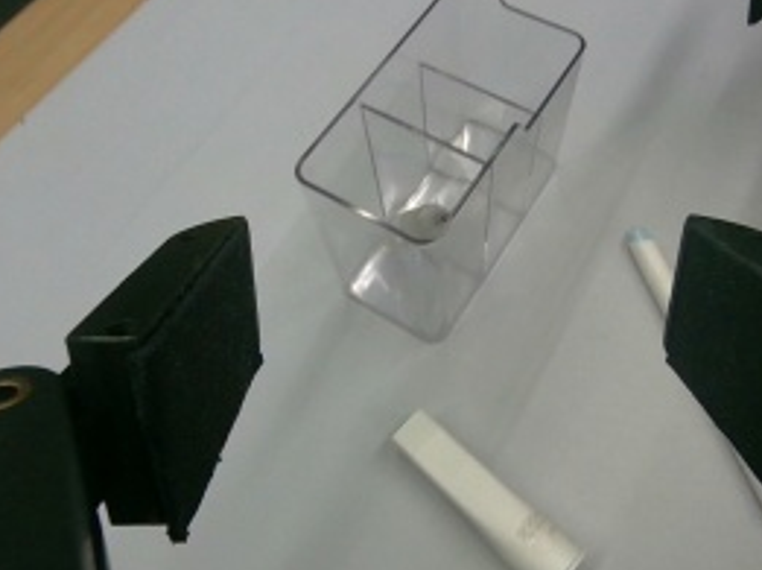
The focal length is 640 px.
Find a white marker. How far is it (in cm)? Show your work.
Location: (538, 551)
Edge pixels: (467, 519), (500, 486)
Size in pixels = sqrt((500 - 467)^2 + (519 - 486)^2) = 47 px
Actual size ≈ 1.9 cm
Distance = focal length * actual size / size in pixels = 640 * 1.9 / 47 = 25.9 cm
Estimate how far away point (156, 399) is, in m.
0.073
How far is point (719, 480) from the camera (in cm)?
27.5
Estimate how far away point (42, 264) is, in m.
0.345
